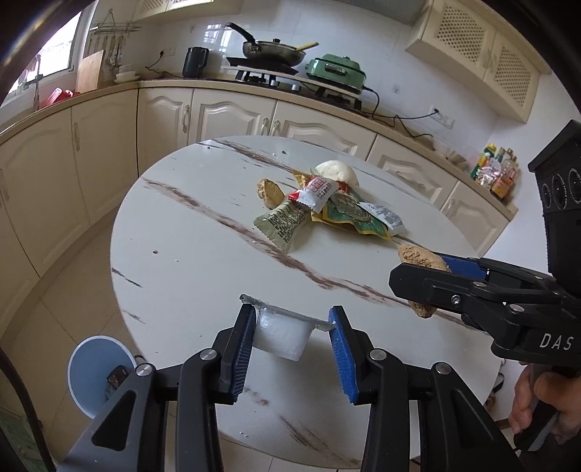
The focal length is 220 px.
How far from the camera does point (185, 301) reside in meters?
0.154

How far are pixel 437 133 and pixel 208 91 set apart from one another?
135.3 cm

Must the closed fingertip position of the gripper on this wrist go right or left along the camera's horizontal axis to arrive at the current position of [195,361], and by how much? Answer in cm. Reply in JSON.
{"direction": "left", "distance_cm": 3.4}

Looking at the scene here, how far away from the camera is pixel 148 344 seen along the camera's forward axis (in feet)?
0.396

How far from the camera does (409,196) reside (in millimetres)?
464

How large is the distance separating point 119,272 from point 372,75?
152.9 cm

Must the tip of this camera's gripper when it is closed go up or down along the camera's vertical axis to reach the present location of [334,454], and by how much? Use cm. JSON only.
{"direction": "down", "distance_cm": 8.3}

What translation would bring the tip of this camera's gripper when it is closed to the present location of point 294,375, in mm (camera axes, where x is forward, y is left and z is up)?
(7, -2, -42)

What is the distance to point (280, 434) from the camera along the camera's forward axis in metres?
0.106

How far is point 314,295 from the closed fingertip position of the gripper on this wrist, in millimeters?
65

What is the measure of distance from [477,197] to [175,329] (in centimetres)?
118.6

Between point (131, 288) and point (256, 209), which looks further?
point (256, 209)

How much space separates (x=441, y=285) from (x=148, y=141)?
4.738ft

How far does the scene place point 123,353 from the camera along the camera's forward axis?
1.749ft

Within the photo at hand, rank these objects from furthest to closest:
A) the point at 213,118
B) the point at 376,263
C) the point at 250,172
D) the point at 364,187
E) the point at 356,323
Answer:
the point at 213,118
the point at 364,187
the point at 250,172
the point at 376,263
the point at 356,323

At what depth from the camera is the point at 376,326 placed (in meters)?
0.185

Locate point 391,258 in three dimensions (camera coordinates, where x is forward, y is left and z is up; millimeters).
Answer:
(264, -120, -1)

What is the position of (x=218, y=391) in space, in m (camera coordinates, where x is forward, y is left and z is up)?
(0.063, 0.024, -0.043)

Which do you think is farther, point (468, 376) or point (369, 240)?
point (369, 240)

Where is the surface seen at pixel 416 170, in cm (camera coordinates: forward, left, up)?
(81.2, -51.5, 36.6)

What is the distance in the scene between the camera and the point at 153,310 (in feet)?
0.458

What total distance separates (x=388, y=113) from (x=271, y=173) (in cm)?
126.3

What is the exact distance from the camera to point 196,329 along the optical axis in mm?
142

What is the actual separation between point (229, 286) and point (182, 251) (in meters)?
0.055

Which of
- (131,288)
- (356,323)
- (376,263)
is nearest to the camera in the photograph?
(131,288)

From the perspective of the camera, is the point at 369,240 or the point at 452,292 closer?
the point at 452,292

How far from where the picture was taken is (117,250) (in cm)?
16.2
